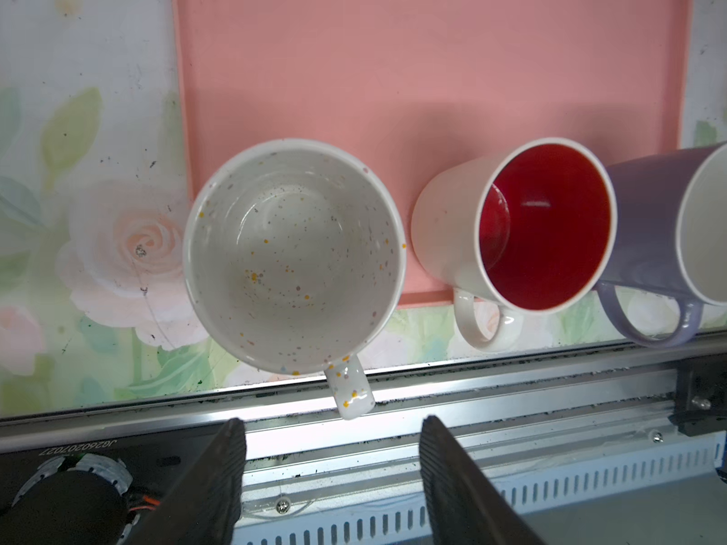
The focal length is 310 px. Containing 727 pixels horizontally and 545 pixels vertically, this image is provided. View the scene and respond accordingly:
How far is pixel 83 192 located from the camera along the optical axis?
0.574 ft

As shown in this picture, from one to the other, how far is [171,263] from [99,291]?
4.8 cm

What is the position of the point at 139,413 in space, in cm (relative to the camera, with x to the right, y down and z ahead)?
(-15.3, 9.0, 19.8)

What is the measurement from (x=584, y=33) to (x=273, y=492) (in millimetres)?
410

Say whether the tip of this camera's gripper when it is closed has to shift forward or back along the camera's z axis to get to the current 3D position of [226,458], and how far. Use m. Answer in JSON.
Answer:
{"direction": "back", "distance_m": 0.019}

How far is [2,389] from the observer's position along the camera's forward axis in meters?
0.178

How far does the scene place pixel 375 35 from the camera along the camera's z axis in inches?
8.18

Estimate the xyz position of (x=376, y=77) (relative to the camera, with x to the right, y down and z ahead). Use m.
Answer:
(0.008, -0.127, 0.212)

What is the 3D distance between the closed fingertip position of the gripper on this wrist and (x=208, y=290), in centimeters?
7.5

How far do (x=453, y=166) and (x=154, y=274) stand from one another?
216mm

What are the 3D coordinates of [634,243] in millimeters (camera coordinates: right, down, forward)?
(163, -17, 203)

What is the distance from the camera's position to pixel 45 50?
160 mm

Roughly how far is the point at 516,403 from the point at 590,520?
0.144 m

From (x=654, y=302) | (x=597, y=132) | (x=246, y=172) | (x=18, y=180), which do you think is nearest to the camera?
(x=246, y=172)

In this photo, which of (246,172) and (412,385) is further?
(412,385)

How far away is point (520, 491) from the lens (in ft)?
0.974

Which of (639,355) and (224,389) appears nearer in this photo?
(224,389)

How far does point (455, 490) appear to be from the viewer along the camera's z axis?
7.3 centimetres

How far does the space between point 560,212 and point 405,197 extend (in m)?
0.096

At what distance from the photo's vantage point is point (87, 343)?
7.37 inches

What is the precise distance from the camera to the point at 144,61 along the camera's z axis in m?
0.174

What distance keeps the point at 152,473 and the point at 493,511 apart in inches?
7.50

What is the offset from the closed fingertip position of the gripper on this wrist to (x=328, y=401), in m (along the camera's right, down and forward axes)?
(-0.018, 0.046, 0.146)

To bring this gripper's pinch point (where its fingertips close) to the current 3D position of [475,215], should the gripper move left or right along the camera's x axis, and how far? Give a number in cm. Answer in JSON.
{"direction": "right", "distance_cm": 6.3}

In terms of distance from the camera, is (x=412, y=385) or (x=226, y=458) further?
(x=412, y=385)

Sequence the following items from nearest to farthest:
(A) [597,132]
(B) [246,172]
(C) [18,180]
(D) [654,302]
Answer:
1. (B) [246,172]
2. (C) [18,180]
3. (A) [597,132]
4. (D) [654,302]

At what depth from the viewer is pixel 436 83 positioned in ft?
0.734
